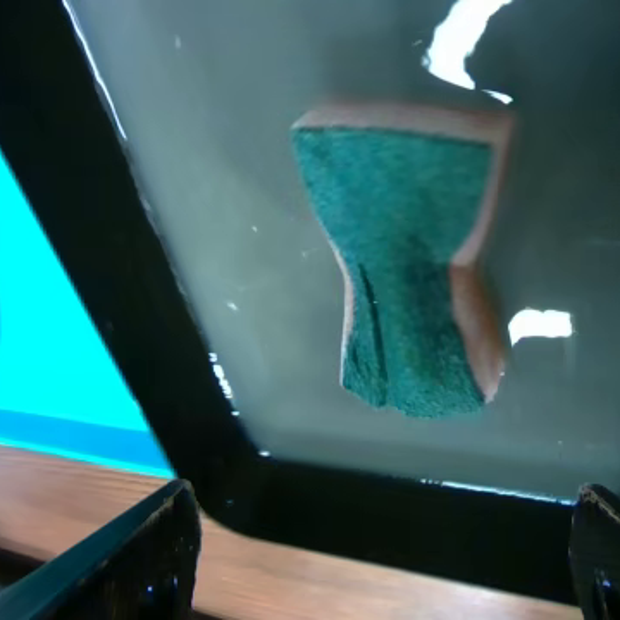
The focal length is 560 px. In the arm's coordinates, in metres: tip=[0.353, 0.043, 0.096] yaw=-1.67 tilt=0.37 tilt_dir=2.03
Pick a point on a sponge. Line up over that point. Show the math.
Sponge: at (414, 276)
Spot straight below the gripper: (476, 263)
Error right in the picture ≈ -0.016 m
Error up in the picture ≈ -0.001 m
Picture right, in the arm's axes = (cos(yaw), sin(yaw)) = (cos(-1.67), sin(-1.67)) = (-0.099, -0.995)
Picture up, in the arm's axes = (-sin(yaw), cos(yaw)) = (0.995, -0.099)
Move = error right × picture right + error up × picture up = -0.016 × (-0.099, -0.995) + (-0.001) × (0.995, -0.099) = (0.001, 0.016) m
New position = tip + move = (0.353, 0.043) + (0.001, 0.016) = (0.354, 0.059) m
Length of the move = √(0.001² + 0.016²) = 0.016 m
Lined up to begin with (within 0.02 m)? 0.016 < 0.02, so yes
